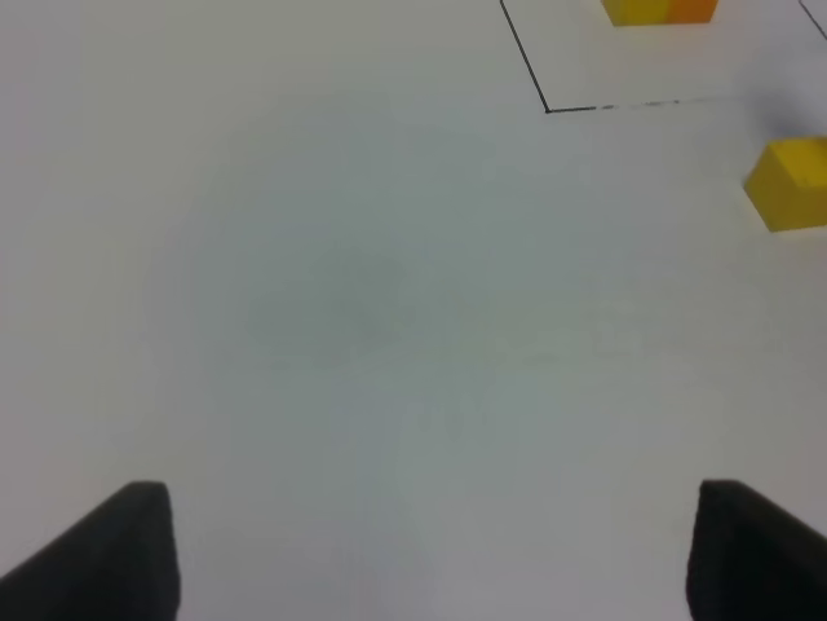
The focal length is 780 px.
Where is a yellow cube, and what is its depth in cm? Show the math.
Pixel: (785, 186)
Opposite edges: (785, 140), (785, 229)
Span in pixels = 229 - 140 = 89 px
True span ~ 5.0 cm
Distance from the camera = focal length * true span / span in pixels = 780 * 5.0 / 89 = 43.8 cm
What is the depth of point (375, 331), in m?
0.404
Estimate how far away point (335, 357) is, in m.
0.395
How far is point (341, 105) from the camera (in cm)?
50.6
